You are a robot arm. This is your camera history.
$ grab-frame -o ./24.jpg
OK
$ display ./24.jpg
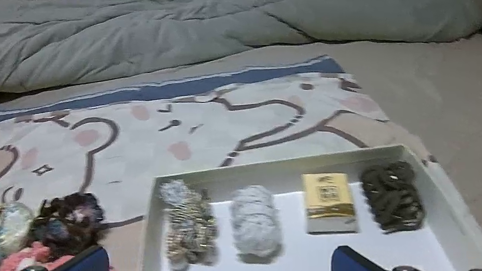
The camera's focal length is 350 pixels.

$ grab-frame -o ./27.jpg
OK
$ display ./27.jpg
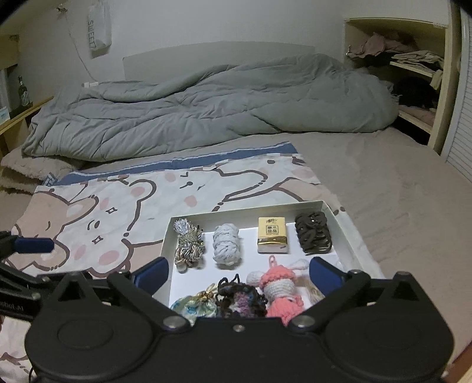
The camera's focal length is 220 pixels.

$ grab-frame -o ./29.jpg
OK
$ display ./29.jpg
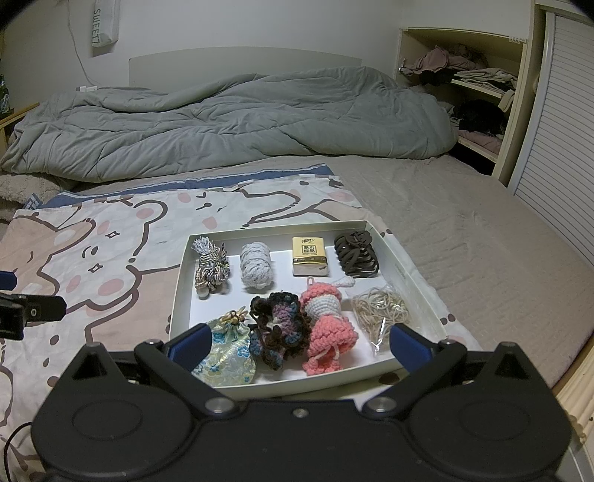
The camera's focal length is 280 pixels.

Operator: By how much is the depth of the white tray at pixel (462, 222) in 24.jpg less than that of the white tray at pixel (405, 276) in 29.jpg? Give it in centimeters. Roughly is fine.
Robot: 10 centimetres
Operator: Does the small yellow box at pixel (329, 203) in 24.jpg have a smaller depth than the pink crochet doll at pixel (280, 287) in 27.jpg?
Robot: no
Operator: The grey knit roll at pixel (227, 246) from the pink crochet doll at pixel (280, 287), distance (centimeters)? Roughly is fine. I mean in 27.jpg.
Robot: roughly 12 centimetres
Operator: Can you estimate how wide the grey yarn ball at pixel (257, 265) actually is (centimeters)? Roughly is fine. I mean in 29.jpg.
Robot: roughly 5 centimetres
